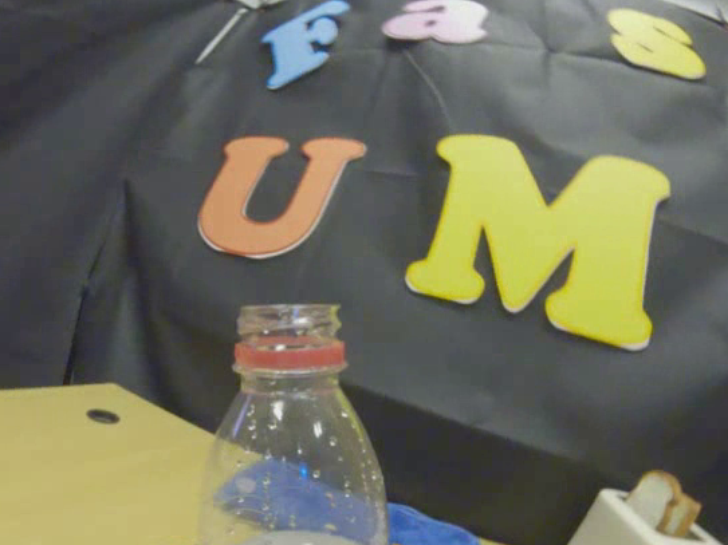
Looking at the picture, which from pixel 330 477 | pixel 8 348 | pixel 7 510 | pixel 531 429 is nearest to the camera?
pixel 330 477

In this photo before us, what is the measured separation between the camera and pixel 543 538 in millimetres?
484

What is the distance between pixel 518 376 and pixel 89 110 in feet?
3.501

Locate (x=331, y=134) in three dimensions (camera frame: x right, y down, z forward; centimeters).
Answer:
(-4.9, -29.9, 79.9)

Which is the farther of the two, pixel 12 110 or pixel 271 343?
pixel 12 110

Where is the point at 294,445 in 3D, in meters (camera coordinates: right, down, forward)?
(-0.017, 0.048, 0.099)

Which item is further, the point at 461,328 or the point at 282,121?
the point at 282,121

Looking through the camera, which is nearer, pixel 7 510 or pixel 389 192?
pixel 7 510

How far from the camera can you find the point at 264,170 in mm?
815

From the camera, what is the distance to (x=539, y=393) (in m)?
0.549

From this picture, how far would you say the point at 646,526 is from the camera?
289 mm

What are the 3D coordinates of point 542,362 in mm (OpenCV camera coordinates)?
(247, 122, 561)

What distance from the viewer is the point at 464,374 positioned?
1.947ft

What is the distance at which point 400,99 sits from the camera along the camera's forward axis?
2.573 feet

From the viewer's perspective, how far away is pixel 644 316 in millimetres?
525

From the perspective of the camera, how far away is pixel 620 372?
1.692 feet

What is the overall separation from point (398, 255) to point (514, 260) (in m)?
0.175

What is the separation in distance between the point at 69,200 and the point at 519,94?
0.907m

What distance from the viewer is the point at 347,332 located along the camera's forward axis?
66.3cm

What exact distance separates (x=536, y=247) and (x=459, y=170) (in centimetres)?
18.4

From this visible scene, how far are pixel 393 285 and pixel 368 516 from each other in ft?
1.890

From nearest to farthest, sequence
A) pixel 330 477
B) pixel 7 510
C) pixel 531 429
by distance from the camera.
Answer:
pixel 330 477, pixel 7 510, pixel 531 429

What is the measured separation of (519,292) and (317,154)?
444 millimetres
